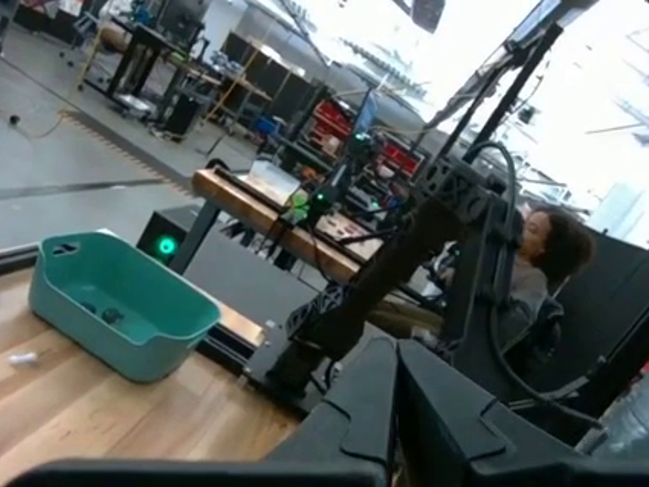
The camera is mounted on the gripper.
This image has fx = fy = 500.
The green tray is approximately 8.3 in in width.
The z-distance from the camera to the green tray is 26.4 in.
